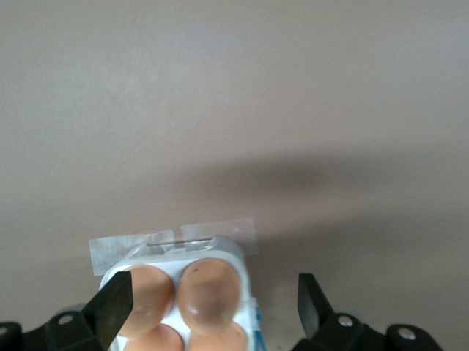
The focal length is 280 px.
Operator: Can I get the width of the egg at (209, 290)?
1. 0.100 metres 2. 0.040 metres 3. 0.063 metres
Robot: 2. 0.040 metres
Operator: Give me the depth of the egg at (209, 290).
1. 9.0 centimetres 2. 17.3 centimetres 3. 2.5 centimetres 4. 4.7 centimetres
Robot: 2. 17.3 centimetres
